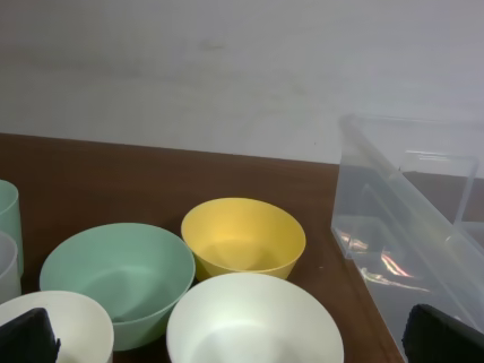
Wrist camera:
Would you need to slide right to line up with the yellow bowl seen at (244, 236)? yep
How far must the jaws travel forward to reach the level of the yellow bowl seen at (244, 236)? 27.7 centimetres
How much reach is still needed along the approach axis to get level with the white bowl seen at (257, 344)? 13.7 centimetres
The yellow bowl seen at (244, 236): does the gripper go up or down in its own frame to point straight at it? down
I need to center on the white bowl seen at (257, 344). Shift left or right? right
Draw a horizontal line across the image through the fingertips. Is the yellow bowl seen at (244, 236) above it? yep
